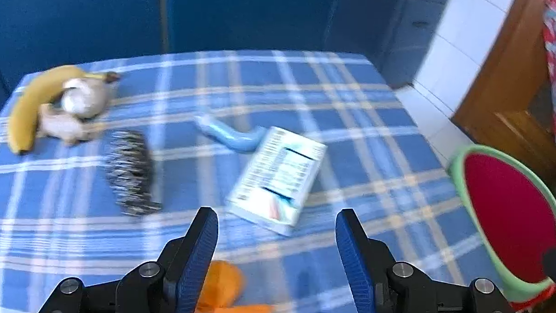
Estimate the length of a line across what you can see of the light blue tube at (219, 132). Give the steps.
Actual size ≈ 6.2 cm
Opposite edges: (197, 127), (260, 141)
Apparent size = √((260 − 197)² + (141 − 127)²) = 65 px
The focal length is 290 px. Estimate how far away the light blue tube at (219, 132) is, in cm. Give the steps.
Distance from the camera = focal length × actual size ÷ apparent size = 290 × 6.2 ÷ 65 = 27.7 cm
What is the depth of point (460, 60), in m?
1.148
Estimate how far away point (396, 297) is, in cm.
6.8
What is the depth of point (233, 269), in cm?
17.2
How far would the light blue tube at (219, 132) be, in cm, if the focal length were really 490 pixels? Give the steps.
Distance from the camera = focal length × actual size ÷ apparent size = 490 × 6.2 ÷ 65 = 46.7 cm
